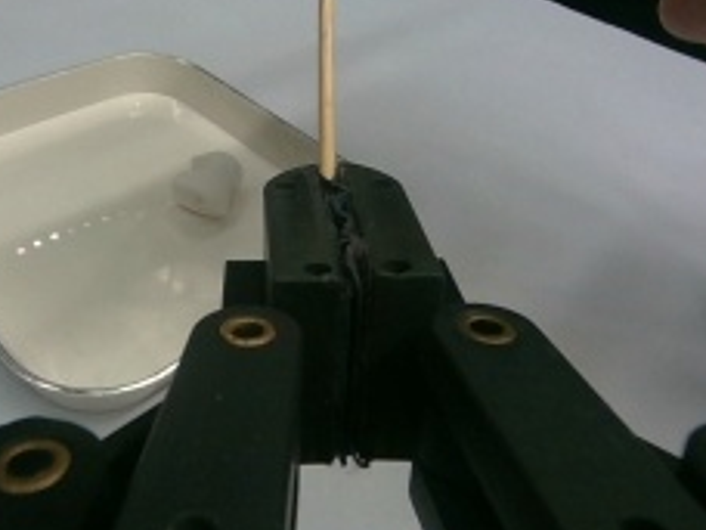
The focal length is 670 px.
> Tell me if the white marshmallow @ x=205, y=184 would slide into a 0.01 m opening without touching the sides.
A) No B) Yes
A
